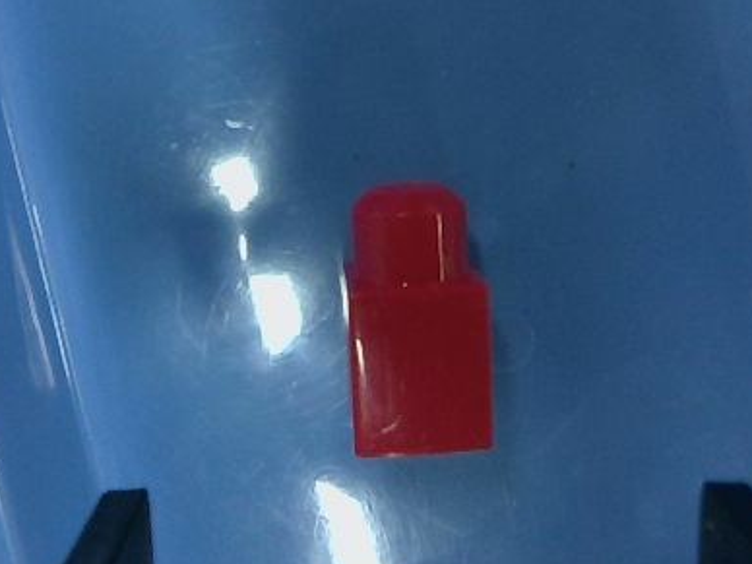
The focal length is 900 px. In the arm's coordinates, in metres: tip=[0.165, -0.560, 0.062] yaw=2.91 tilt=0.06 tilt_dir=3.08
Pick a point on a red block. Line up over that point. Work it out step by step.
Red block: at (421, 344)
Going straight down, the gripper lands at: (398, 430)
Offset right in the image: about 0.006 m
Offset up in the image: about 0.019 m
Image right, in the arm's axes = (cos(yaw), sin(yaw)) = (cos(2.91), sin(2.91)) = (-0.973, 0.230)
Image up, in the arm's axes = (-sin(yaw), cos(yaw)) = (-0.230, -0.973)
Move = offset right * image right + offset up * image up = 0.006 * (-0.973, 0.230) + 0.019 * (-0.230, -0.973) = (-0.010, -0.017) m
Goal = tip + move = (0.165, -0.560) + (-0.010, -0.017) = (0.155, -0.577) m
Length of the move = sqrt((-0.010)^2 + (-0.017)^2) = 0.01972 m
Lined up before the move (within 0.02 m)? 0.01972 < 0.02, so yes
